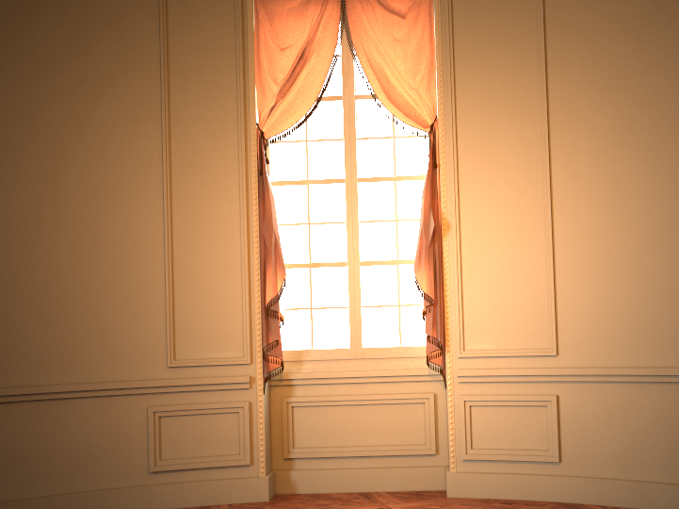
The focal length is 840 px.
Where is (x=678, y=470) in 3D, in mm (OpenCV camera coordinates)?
(2074, 1321, 4915)

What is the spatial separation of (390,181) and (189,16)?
1.84 metres

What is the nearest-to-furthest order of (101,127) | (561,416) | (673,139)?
(673,139), (561,416), (101,127)

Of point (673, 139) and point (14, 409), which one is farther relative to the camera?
point (14, 409)

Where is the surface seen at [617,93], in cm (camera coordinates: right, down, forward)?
(179, -104, 534)

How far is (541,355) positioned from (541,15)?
2.30 metres

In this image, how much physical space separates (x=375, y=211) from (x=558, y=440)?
6.95ft

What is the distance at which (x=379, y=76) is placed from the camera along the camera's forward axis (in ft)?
19.9

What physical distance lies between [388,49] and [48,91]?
2.34 metres

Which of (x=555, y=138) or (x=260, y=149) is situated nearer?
(x=555, y=138)

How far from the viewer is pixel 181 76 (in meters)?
6.08

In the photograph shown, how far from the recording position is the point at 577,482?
5.29 m

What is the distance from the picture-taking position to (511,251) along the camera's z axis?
18.6 ft

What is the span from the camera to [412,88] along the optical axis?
605 centimetres

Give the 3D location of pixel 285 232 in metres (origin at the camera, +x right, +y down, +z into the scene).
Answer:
(-0.40, -0.16, 6.29)

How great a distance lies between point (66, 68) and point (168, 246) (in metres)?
1.35

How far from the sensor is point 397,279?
6154 mm

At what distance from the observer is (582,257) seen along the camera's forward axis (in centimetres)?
541

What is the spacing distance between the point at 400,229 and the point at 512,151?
1.02 metres

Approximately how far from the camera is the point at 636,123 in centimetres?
525

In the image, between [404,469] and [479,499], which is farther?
[404,469]

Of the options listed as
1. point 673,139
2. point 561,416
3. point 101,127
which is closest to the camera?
point 673,139

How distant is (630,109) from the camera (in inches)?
208
